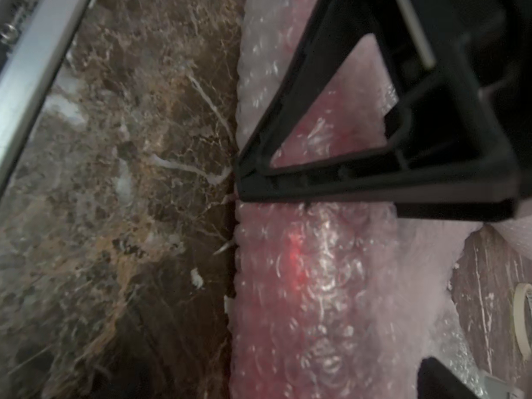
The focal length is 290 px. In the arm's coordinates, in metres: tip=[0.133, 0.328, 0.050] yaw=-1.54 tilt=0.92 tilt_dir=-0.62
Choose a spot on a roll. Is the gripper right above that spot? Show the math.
Roll: pixel (311, 307)
Going straight down, the gripper lands at: (284, 373)
Offset right in the picture ≈ 0.006 m
Offset up in the picture ≈ 0.020 m
Picture right, in the arm's axes = (cos(yaw), sin(yaw)) = (cos(-1.54), sin(-1.54)) = (0.031, -1.000)
Picture up, in the arm's axes = (-sin(yaw), cos(yaw)) = (1.000, 0.031)
Move = offset right × picture right + offset up × picture up = 0.006 × (0.031, -1.000) + 0.020 × (1.000, 0.031) = (0.020, -0.005) m
Target = tip + move = (0.133, 0.328) + (0.020, -0.005) = (0.153, 0.323) m
Distance to move = √(0.020² + (-0.005)²) = 0.021 m
Lined up (within 0.02 m)? 0.021 ≥ 0.02, so no
